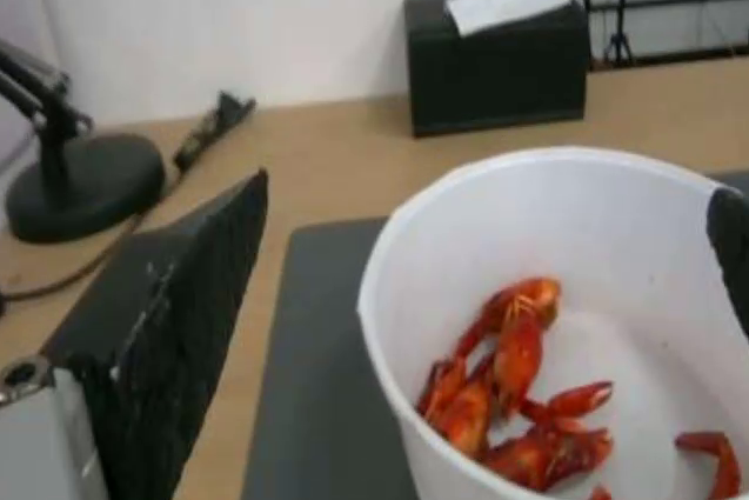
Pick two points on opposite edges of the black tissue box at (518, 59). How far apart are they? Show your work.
True span ≈ 19.6 cm
Opposite edges: (409, 67), (589, 54)
Span in pixels = √((589 - 409)² + (67 - 54)²) = 180 px
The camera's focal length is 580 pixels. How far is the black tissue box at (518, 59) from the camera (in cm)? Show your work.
Distance from the camera = focal length · true span / span in pixels = 580 · 19.6 / 180 = 63.2 cm
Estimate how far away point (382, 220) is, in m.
0.521
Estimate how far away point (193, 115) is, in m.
0.728
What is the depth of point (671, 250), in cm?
34.9
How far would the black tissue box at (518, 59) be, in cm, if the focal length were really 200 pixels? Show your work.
Distance from the camera = focal length · true span / span in pixels = 200 · 19.6 / 180 = 21.8 cm
